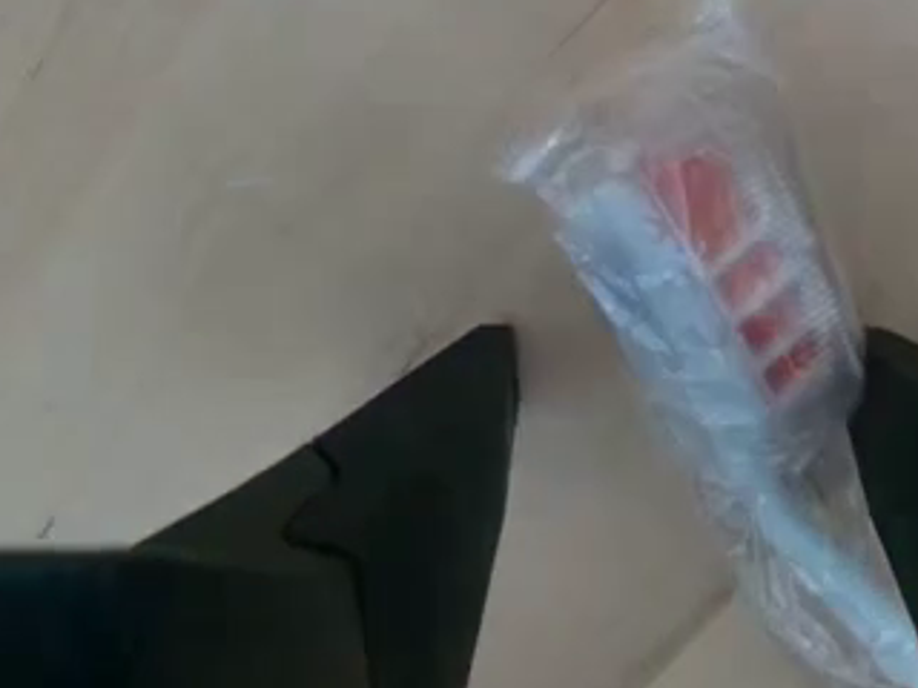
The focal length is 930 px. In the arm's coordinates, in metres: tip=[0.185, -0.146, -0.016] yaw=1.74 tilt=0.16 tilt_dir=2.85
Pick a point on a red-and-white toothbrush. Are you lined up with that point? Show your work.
Red-and-white toothbrush: at (712, 336)
Where the gripper would land: (687, 376)
Gap right in the image ≈ 0.002 m
Gap up in the image ≈ 0.009 m
Image right, in the arm's axes = (cos(yaw), sin(yaw)) = (cos(1.74), sin(1.74)) = (-0.168, 0.986)
Image up, in the arm's axes = (-sin(yaw), cos(yaw)) = (-0.986, -0.168)
Move = gap right * image right + gap up * image up = 0.002 * (-0.168, 0.986) + 0.009 * (-0.986, -0.168) = (-0.009, 0.000) m
Target = tip + move = (0.185, -0.146) + (-0.009, 0.000) = (0.176, -0.146) m
Distance to move = sqrt((-0.009)^2 + 0.000^2) = 0.009 m
Lined up (within 0.02 m)? 0.009 < 0.02, so yes
